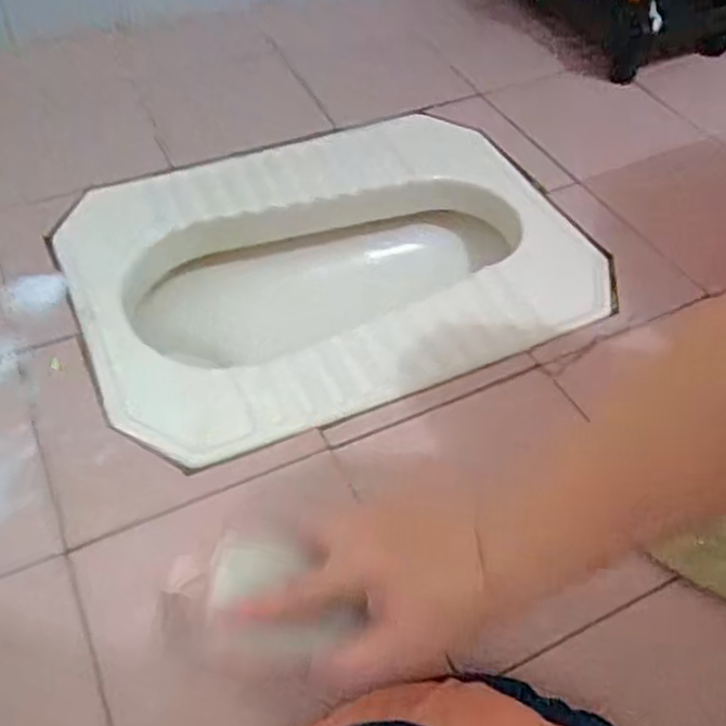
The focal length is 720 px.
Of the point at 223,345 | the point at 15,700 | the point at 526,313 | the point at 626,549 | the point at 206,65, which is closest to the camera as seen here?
the point at 15,700

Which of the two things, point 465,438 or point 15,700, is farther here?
point 465,438

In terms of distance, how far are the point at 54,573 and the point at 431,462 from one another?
279mm

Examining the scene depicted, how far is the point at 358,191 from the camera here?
788mm

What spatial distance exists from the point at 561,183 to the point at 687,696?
514 millimetres

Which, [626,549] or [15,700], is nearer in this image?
[15,700]

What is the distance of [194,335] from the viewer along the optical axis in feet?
2.535

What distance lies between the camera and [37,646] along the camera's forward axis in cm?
46.1

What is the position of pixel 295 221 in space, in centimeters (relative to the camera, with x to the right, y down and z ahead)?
(-7.3, -15.3, 77.6)

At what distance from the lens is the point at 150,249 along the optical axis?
2.349ft

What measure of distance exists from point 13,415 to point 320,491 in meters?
0.255

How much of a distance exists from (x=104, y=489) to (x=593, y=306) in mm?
452

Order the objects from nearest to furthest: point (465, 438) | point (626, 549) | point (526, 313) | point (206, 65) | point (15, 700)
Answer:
1. point (15, 700)
2. point (626, 549)
3. point (465, 438)
4. point (526, 313)
5. point (206, 65)

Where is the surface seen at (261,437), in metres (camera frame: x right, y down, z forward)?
(-0.081, 0.059, 0.572)

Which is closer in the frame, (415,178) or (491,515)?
(491,515)

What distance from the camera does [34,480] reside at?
0.538 meters

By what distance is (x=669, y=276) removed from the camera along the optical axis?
704 millimetres

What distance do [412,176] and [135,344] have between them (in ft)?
1.168

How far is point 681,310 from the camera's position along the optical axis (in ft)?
2.168

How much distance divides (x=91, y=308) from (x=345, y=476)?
28.7cm

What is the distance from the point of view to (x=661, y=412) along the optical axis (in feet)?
1.936

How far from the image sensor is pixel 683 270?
2.335ft

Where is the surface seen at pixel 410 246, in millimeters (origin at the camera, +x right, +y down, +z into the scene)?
(53, -131, 808)
